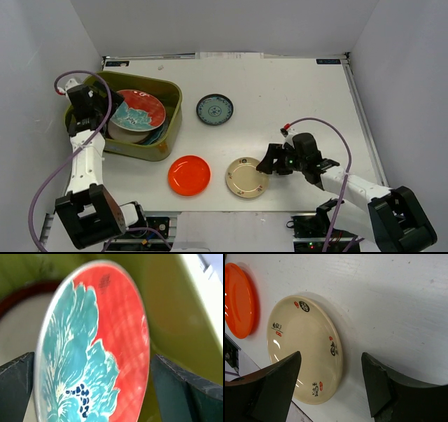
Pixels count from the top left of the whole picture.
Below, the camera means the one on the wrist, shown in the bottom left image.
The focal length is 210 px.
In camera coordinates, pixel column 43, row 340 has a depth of 13.2 cm.
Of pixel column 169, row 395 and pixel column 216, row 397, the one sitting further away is pixel column 169, row 395.
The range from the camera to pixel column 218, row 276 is 57.4 cm.
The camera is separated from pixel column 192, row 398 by 8.4 cm.
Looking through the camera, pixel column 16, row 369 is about 11.4 cm away.
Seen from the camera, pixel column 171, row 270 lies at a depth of 23.5 cm.
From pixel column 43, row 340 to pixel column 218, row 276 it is 58.0 cm.
